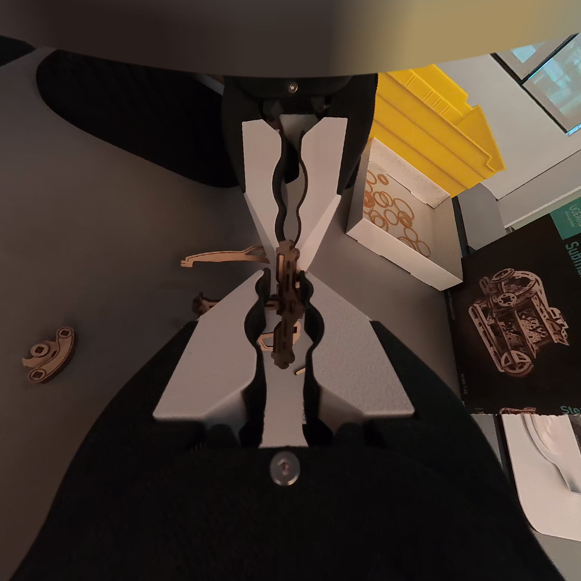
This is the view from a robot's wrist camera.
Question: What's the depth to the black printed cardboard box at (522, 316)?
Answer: 10.4 inches

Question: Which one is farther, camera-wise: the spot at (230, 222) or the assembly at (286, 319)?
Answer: the spot at (230, 222)

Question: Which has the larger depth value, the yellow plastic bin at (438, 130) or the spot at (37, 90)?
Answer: the yellow plastic bin at (438, 130)

